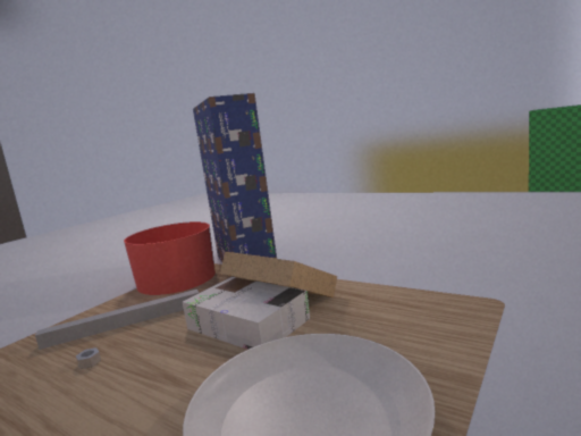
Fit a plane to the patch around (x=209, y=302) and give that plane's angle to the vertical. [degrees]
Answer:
89 degrees.
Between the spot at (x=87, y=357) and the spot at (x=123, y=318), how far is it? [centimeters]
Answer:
6.8 cm.
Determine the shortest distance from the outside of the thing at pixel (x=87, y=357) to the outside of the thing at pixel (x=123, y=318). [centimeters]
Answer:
4.7 cm.
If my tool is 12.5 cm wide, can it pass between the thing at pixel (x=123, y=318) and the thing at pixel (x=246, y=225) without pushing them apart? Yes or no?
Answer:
No.
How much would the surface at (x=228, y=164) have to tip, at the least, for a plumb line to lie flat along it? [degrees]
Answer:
0 degrees.
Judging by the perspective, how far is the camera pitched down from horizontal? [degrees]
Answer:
12 degrees.
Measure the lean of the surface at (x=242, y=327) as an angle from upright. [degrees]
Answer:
0 degrees.
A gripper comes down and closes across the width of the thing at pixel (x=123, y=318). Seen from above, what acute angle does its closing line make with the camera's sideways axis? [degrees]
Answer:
68 degrees.
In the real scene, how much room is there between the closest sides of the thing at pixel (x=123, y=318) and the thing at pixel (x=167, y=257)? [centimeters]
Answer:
4.4 cm.
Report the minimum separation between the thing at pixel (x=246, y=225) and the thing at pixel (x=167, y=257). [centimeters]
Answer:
1.2 cm.
